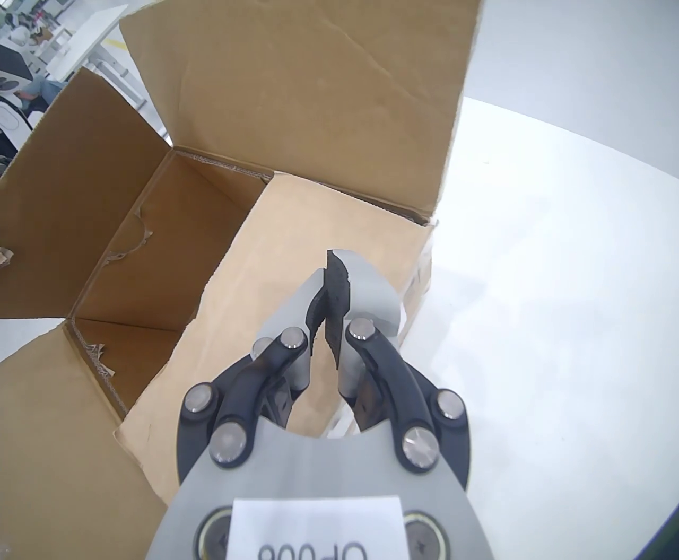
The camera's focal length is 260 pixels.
Locate a tan panel with one point. It may not be in the frame, in which case answer "missing".
Answer:
x=266, y=249
